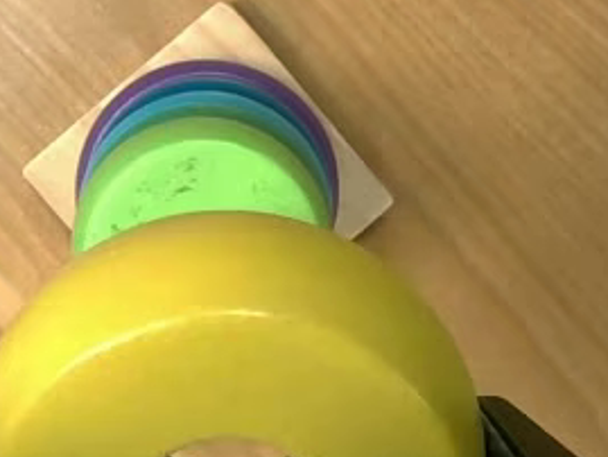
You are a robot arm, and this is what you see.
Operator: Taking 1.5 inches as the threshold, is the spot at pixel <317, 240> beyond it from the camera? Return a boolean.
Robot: True
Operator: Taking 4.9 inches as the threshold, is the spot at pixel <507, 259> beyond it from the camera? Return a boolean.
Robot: True
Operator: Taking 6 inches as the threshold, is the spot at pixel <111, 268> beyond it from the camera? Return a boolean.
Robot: False
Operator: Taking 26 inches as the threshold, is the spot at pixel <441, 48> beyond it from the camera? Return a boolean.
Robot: False
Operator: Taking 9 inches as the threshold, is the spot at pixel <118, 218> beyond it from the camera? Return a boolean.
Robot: False
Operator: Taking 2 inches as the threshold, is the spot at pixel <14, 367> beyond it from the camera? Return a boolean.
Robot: True
